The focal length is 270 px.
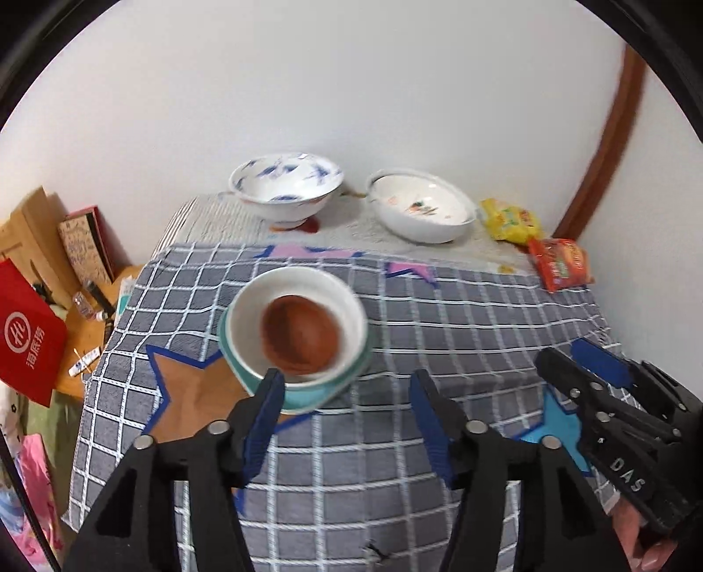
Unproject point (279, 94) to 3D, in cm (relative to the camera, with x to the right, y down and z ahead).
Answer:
(-11.7, -36.4, 35.2)

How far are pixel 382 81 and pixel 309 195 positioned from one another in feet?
0.835

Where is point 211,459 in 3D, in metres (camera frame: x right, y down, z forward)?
(-0.037, 0.042, 0.059)

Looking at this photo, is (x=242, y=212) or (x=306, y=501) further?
(x=242, y=212)

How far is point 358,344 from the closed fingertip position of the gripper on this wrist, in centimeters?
10.1

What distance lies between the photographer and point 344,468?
0.712ft

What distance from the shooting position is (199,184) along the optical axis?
456 mm

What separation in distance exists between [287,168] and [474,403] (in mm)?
479

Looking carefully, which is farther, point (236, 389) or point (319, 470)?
point (236, 389)

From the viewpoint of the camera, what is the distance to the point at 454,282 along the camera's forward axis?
0.384 meters

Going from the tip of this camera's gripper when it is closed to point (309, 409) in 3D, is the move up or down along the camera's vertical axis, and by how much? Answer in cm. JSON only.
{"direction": "down", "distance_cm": 5.9}

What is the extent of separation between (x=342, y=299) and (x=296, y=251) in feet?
0.502

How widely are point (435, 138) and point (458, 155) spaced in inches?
2.53

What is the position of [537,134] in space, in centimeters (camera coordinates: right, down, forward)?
(43.2, -38.7, 40.5)

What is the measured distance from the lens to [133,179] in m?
0.403

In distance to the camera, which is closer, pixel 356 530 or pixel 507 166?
pixel 356 530

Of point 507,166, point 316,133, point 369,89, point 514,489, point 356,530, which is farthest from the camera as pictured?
point 507,166

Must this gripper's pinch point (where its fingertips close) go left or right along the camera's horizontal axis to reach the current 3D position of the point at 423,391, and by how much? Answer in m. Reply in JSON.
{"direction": "right", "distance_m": 0.029}

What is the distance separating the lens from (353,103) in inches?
14.98

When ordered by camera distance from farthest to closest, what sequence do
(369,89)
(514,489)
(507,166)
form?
(507,166)
(369,89)
(514,489)

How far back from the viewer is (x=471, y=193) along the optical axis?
0.538m

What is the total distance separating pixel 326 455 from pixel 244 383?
10.1 centimetres

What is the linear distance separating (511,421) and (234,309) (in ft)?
1.085

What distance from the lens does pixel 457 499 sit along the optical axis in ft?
0.671

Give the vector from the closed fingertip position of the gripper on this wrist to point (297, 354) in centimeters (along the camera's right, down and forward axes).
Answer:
(-4.4, 0.9, 10.7)

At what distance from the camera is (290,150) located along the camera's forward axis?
0.439m

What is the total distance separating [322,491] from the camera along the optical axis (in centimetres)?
20.2
